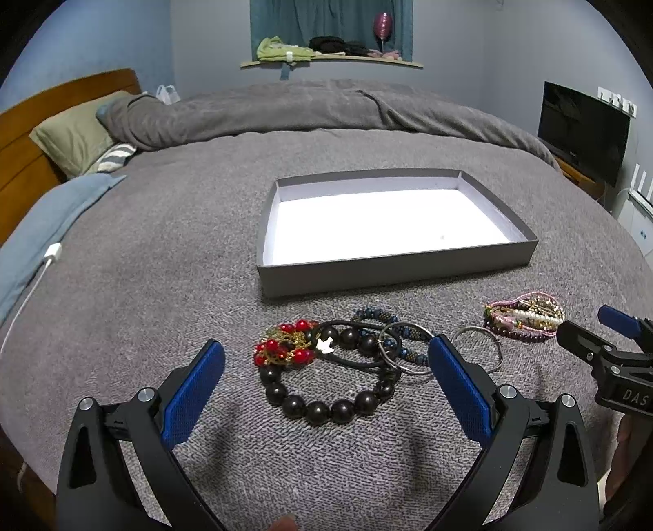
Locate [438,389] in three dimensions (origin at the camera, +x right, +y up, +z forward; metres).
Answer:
(0.074, -0.079, 0.142)

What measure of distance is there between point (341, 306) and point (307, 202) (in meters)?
0.190

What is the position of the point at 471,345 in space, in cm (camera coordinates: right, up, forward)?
(11.1, -5.7, 16.4)

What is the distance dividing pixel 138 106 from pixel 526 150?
156.9cm

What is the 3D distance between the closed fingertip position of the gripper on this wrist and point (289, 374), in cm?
5.4

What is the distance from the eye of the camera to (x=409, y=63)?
161.7 cm

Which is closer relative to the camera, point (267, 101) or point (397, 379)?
point (397, 379)

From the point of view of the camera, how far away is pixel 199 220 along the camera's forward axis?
32.1 cm

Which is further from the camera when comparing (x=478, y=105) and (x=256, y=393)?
(x=478, y=105)

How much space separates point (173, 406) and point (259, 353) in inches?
3.86

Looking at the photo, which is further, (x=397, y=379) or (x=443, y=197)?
(x=443, y=197)

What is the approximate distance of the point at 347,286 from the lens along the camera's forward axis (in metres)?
0.213

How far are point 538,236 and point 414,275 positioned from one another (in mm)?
242

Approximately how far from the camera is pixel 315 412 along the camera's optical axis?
0.419 ft

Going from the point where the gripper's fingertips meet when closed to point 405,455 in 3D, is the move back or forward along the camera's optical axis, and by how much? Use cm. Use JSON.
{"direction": "back", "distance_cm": 1.9}

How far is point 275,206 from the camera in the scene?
12.32 inches

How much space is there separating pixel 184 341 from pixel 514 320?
0.277 metres

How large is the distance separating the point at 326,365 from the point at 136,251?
0.993 feet

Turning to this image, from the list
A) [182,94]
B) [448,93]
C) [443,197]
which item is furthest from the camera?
[448,93]

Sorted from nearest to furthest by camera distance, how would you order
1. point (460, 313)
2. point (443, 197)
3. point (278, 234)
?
point (460, 313) → point (278, 234) → point (443, 197)

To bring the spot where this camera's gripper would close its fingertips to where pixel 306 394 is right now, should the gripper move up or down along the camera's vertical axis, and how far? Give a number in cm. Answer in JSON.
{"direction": "down", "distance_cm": 4.5}

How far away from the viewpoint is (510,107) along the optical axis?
1327mm

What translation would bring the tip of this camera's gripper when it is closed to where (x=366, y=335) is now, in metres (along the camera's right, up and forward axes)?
(0.030, -0.013, 0.050)

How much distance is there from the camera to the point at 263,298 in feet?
0.715

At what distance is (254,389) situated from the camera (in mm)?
151

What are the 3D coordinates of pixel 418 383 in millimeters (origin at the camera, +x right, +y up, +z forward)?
(61, -75, 148)

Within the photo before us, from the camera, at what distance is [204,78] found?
156.3 centimetres
